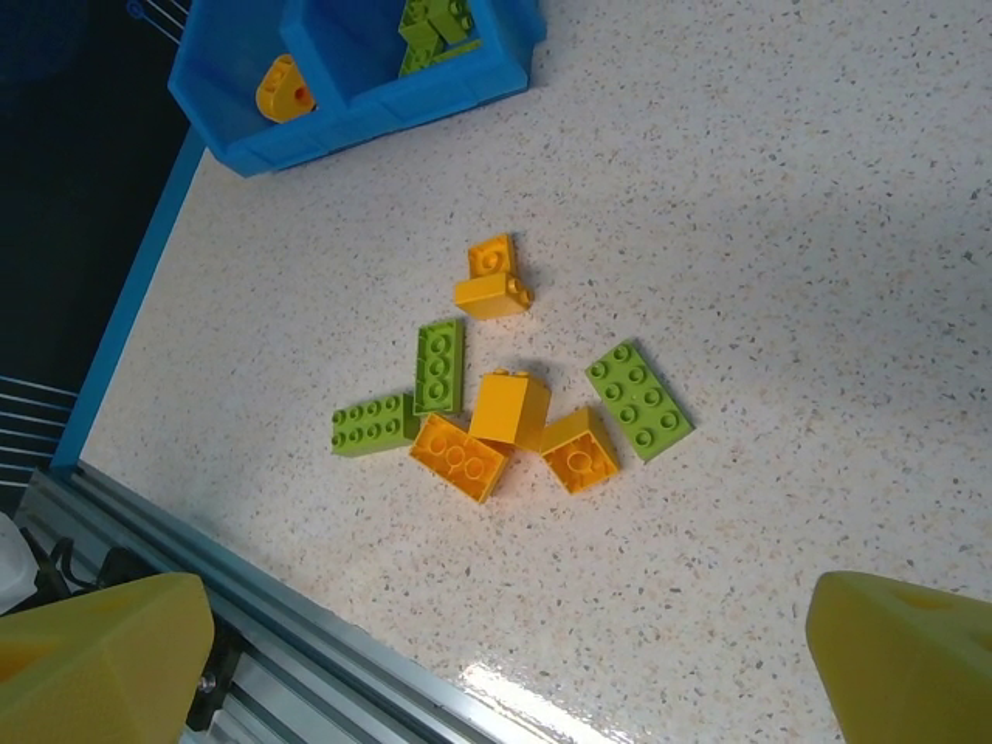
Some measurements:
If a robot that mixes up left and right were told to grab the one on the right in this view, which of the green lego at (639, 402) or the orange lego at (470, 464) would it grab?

the orange lego

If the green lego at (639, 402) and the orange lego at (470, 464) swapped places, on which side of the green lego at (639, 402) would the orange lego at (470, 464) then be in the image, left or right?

right

